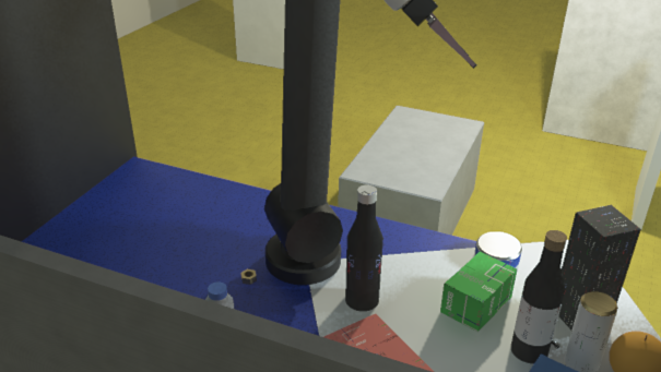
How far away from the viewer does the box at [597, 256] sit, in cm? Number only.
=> 108.3
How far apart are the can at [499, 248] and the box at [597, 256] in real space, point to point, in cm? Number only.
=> 24.9
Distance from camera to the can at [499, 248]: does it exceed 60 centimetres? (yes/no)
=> yes
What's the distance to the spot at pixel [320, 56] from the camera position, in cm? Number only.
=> 107.4
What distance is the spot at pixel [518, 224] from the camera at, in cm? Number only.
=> 264.4
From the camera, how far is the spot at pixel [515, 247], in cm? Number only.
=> 131.7
